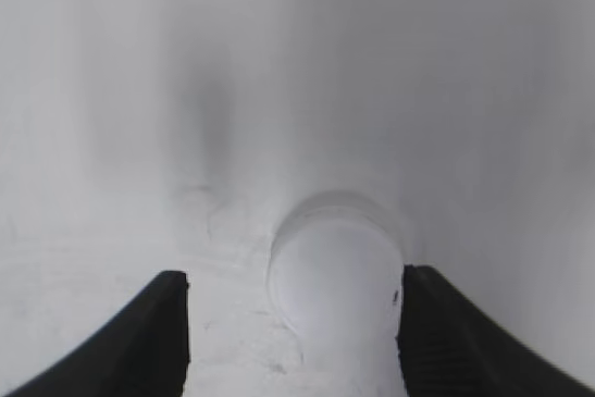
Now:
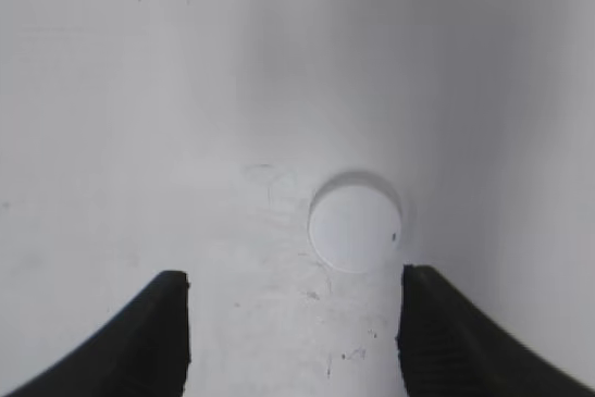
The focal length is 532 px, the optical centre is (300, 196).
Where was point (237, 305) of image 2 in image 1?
hidden
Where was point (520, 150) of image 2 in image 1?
[583, 166]
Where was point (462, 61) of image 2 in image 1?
[502, 30]
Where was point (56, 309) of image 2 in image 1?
out of view
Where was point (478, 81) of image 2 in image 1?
[524, 61]
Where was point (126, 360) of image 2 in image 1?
on the gripper
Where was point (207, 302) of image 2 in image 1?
hidden
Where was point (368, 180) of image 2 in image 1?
[356, 209]
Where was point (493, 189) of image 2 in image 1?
[540, 222]
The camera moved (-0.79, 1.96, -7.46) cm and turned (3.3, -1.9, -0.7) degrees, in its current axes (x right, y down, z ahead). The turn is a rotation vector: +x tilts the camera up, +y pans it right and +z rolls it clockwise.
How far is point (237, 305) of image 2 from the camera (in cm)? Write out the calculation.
In image 1: hidden, so can't triangulate
Depth ~ 24.7 cm
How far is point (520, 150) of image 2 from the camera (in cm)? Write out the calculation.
In image 1: (583, 166)
Lens distortion: small
Without the rotation = (583, 166) rotated by (-3.3, 1.9, 0.7) degrees = (606, 200)
Parallax in x = 606 - 520 = 86 px
Pixels from centre = 606 - 300 = 306 px
Depth = (focal length * move right - pixels from centre * move ahead) / parallax = (532 * (-0.79) - 306 * (-7.46)) / 86 = (-420.28 - (-2282.76)) / 86 = 1862.48 / 86 = 21.7 cm
